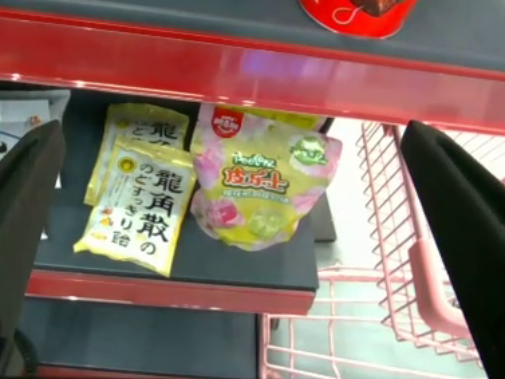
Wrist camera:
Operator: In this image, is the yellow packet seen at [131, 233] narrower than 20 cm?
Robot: Yes.
